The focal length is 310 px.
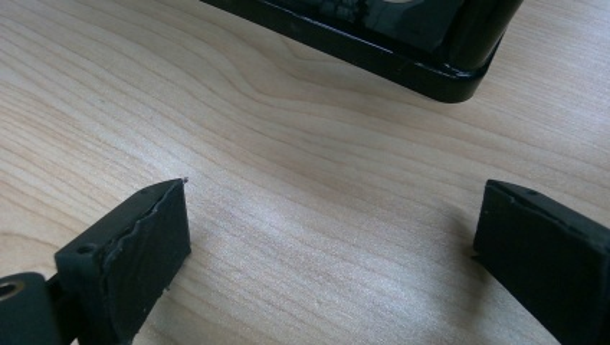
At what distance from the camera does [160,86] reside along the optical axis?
0.127m

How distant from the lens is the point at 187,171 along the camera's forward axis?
0.109 m

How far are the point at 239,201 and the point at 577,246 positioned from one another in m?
0.087

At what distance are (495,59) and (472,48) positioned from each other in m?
0.036

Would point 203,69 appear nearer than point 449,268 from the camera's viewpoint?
No

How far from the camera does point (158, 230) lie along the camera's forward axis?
7.3 centimetres

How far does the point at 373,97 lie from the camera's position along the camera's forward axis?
124mm

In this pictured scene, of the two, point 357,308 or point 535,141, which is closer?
point 357,308

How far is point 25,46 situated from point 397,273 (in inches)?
7.06

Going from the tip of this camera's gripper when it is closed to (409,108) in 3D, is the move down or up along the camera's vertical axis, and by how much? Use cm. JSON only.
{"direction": "up", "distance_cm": 3.3}

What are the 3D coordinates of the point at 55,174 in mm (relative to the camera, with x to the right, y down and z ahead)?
(-87, 0, 109)

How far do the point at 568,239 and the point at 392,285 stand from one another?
4.5 cm

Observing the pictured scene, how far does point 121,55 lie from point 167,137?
0.168ft

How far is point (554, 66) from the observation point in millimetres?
131

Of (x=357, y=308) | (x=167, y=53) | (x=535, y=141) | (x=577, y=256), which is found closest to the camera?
(x=577, y=256)

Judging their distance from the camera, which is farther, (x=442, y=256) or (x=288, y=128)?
(x=288, y=128)

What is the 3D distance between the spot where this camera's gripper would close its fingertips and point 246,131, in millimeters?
39

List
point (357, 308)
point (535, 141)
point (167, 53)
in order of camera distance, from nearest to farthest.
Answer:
point (357, 308)
point (535, 141)
point (167, 53)

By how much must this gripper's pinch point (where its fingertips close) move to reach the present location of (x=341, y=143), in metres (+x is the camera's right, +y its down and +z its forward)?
(0.005, -0.019, 0.002)

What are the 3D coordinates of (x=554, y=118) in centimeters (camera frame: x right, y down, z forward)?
(9.6, -2.1, 11.9)

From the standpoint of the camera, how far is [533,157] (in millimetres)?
111

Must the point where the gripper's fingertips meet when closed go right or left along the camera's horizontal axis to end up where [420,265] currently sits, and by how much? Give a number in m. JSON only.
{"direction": "right", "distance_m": 0.027}

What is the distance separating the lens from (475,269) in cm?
9.4

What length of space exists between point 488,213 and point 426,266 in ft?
0.081

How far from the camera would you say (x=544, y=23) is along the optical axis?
14.4cm

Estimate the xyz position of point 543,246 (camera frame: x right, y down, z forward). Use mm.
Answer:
(52, 16, 67)

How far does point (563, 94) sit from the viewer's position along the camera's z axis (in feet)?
0.408
